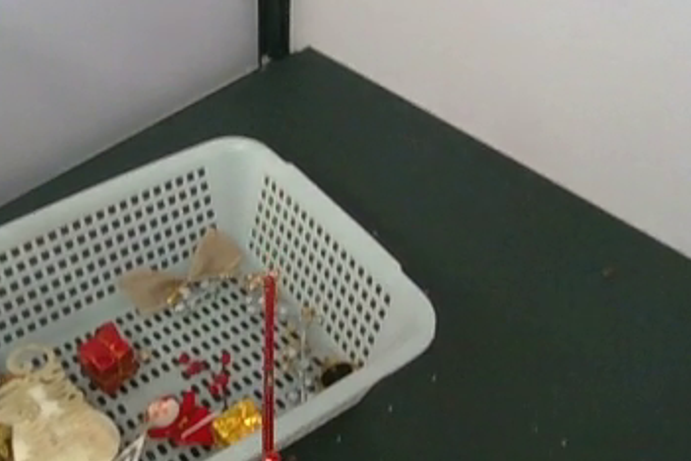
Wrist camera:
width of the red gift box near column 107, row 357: 0.039 m.
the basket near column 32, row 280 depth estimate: 0.613 m.
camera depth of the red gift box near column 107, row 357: 0.585 m.
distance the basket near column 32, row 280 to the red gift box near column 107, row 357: 0.091 m.
